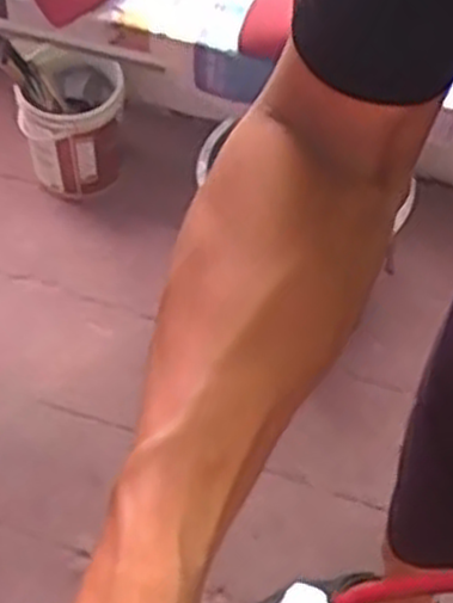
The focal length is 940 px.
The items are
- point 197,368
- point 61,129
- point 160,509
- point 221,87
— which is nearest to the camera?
point 160,509

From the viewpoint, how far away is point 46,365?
1532 millimetres

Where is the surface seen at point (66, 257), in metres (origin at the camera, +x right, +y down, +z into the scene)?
(-0.281, -0.076, 1.657)

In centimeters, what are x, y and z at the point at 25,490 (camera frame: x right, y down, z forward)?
(-30.4, 28.5, 140.3)

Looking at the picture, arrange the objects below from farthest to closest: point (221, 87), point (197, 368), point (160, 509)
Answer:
point (221, 87) > point (197, 368) > point (160, 509)

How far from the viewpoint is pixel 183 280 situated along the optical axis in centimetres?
38.1

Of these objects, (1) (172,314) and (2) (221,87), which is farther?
(2) (221,87)

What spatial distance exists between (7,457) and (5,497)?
6.5 centimetres

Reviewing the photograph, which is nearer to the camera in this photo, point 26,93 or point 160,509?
point 160,509

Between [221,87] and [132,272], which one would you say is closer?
[221,87]

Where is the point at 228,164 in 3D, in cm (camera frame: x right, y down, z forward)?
(0.1, -5.7, 40.0)

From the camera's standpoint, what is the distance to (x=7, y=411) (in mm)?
1476

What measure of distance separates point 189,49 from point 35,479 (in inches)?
29.82

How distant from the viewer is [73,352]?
5.098 feet

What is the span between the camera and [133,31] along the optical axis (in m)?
0.925

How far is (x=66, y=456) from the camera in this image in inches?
56.85

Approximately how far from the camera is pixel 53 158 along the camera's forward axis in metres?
1.658

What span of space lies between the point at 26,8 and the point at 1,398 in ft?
2.378

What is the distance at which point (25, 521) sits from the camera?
4.487ft

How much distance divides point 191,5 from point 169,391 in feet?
2.132

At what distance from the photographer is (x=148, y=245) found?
172.4 centimetres

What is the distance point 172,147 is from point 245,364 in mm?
1495

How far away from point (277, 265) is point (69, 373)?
1190 mm
